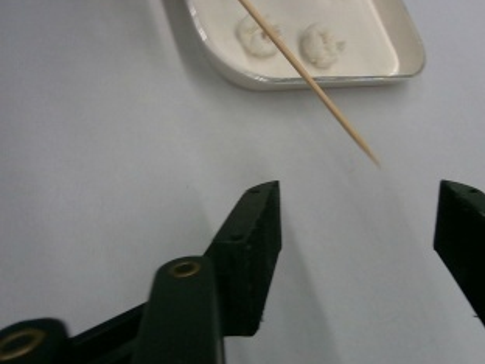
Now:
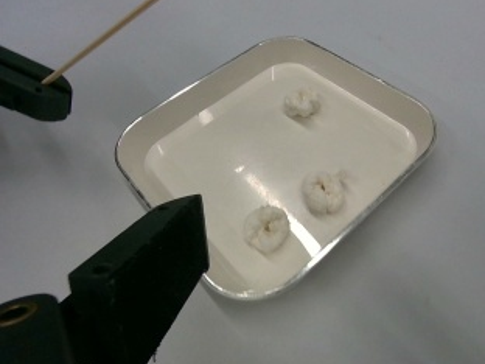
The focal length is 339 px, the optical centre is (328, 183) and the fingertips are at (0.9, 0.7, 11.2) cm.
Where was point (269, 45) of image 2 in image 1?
out of view
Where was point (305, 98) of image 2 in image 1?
out of view
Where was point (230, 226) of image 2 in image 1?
[227, 10]
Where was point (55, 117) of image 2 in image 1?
out of view
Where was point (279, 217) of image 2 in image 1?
[279, 33]
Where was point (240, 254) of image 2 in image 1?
[222, 38]
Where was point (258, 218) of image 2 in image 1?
[260, 21]
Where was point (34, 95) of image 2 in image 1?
out of view
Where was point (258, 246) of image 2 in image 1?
[247, 42]
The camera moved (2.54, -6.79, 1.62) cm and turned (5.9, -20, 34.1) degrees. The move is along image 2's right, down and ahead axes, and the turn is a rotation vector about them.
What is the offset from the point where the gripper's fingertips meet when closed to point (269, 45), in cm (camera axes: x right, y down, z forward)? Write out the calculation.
Match in image 1: out of view, so can't triangulate
Estimated depth ~ 24.6 cm
Right of the camera = (x - centre x) * depth / focal length = (269 - 328) * 24.6 / 339 = -4.3 cm
Down from the camera = (y - centre y) * depth / focal length = (45 - 183) * 24.6 / 339 = -10.0 cm
From the fingertips = (right, down, depth) - fingertips = (-4.3, -10.0, 24.6) - (0.9, 0.7, 11.2) = (-5.2, -10.7, 13.4) cm
Between the fingers? no
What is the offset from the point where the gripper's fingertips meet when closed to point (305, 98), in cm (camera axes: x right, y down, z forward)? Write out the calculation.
Match in image 1: out of view, so can't triangulate
Estimated depth ~ 21.7 cm
Right of the camera = (x - centre x) * depth / focal length = (305 - 328) * 21.7 / 339 = -1.5 cm
Down from the camera = (y - centre y) * depth / focal length = (98 - 183) * 21.7 / 339 = -5.4 cm
From the fingertips = (right, down, depth) - fingertips = (-1.5, -5.4, 21.7) - (0.9, 0.7, 11.2) = (-2.4, -6.1, 10.5) cm
Between the fingers? no
